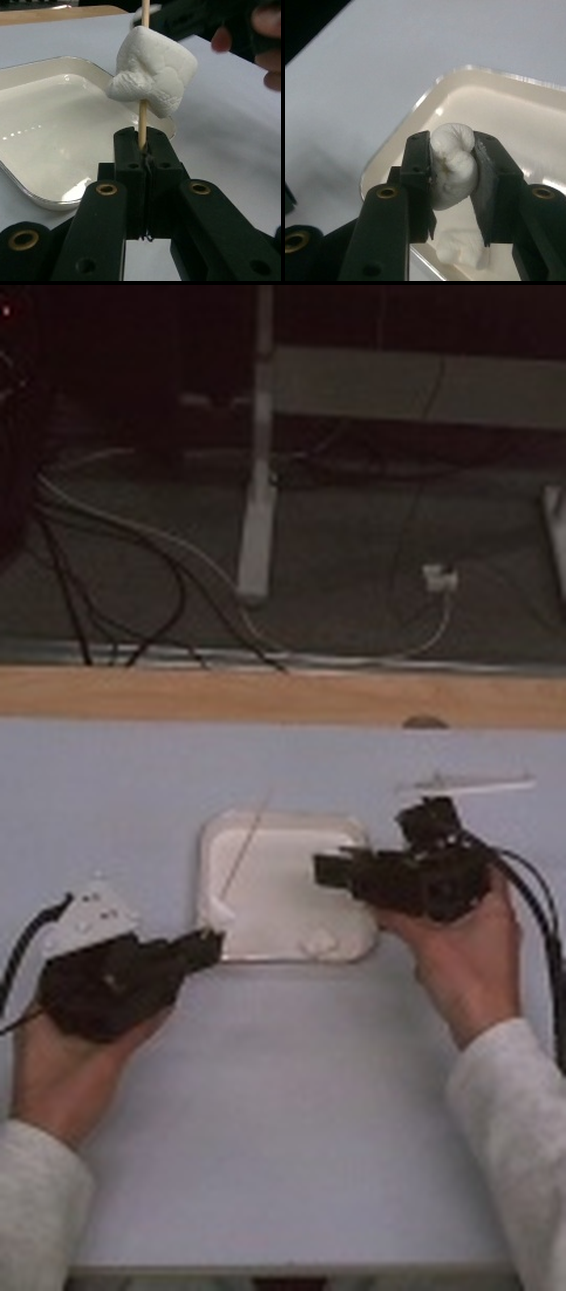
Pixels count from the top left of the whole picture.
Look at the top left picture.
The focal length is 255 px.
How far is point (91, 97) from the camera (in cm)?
26.3
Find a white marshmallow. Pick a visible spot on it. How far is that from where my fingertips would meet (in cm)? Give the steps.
Where the fingertips would meet: at (135, 157), depth ≈ 11.4 cm
White marshmallow: at (152, 73), depth ≈ 9.6 cm
Forward = object depth - fingertip depth = 9.6 - 11.4 = -1.8 cm
Right of the fingertips ≈ 0.5 cm
Down from the fingertips ≈ -3.3 cm
Straight-line distance = sqrt(forward^2 + right^2 + down^2) = sqrt((-1.8)^2 + 0.5^2 + (-3.3)^2) = 3.8 cm
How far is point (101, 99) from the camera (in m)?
0.263
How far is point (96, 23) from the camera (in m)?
0.429
